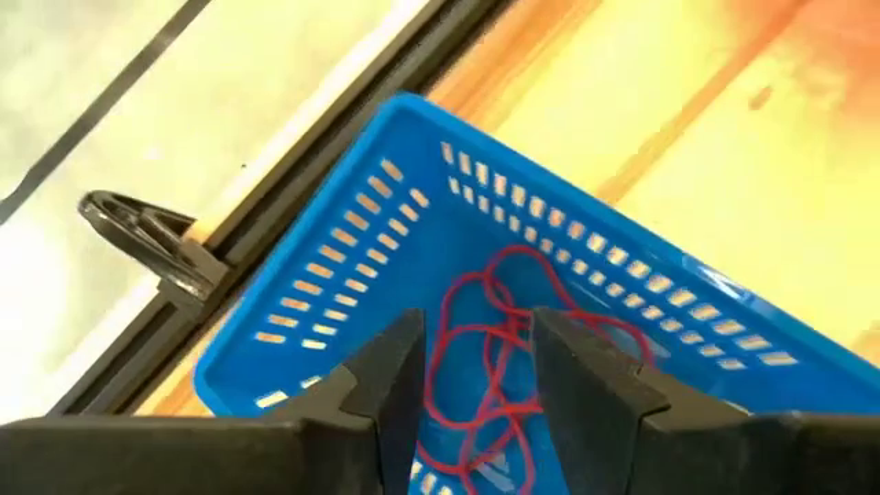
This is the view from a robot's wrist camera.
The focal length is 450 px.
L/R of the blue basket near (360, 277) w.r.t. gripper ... left
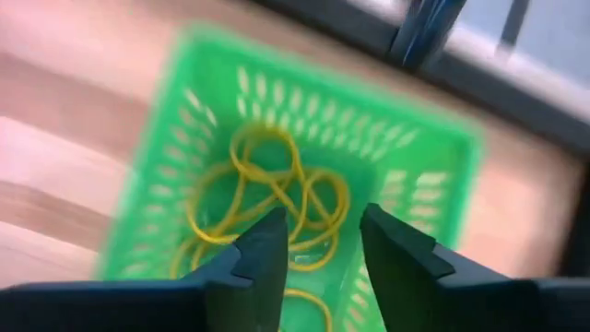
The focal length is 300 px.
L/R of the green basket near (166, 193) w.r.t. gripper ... left
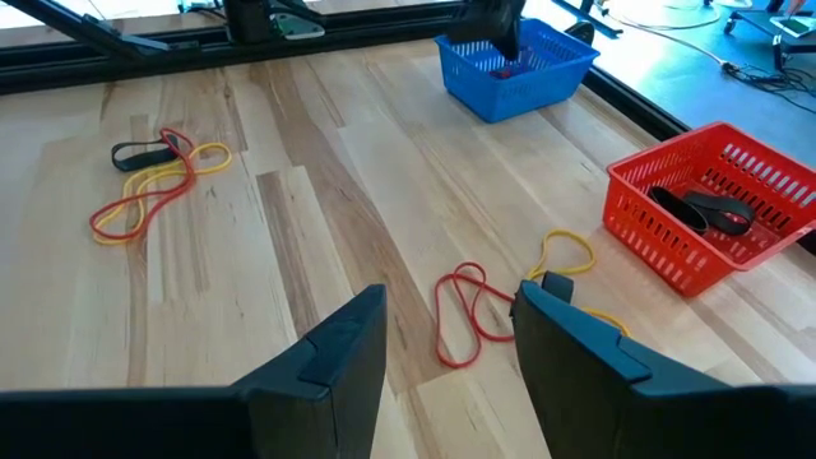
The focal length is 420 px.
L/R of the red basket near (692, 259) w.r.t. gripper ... right
